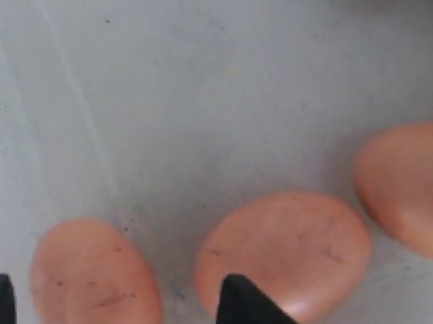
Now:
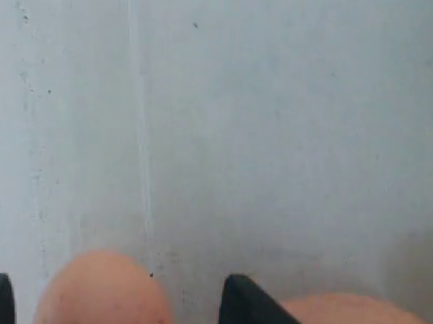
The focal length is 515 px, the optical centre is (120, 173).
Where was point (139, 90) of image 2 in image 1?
[77, 84]
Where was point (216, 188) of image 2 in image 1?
[158, 145]
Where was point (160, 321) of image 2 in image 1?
[128, 254]
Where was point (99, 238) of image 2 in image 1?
[76, 212]
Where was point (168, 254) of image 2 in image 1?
[134, 209]
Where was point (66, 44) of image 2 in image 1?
[8, 63]
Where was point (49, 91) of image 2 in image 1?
[5, 105]
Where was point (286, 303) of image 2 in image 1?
[226, 217]
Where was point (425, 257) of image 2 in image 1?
[335, 154]
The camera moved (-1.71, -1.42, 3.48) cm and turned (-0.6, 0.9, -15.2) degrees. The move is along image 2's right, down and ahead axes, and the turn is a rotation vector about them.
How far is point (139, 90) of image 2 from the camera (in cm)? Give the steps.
Same point in image 1: (77, 84)
Lens distortion: small
Corrected for the turn = (77, 84) rotated by (0.6, -0.9, 15.2) degrees = (94, 69)
Parallax in x = 94 - 139 = -45 px
Pixels from centre = 94 - 120 = -26 px
Depth = (focal length × move right - pixels from centre × move ahead) / parallax = (515 × (-1.71) - (-26) × 3.48) / (-45) = (-880.65 - (-90.48)) / (-45) = -790.17 / (-45) = 17.6 cm
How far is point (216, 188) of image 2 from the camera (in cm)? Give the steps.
Same point in image 1: (158, 145)
Lens distortion: small
Corrected for the turn = (158, 145) rotated by (0.6, -0.9, 15.2) degrees = (157, 150)
Parallax in x = 157 - 216 = -59 px
Pixels from centre = 157 - 120 = 37 px
Depth = (focal length × move right - pixels from centre × move ahead) / parallax = (515 × (-1.71) - 37 × 3.48) / (-59) = (-880.65 - 128.76) / (-59) = -1009.41 / (-59) = 17.1 cm
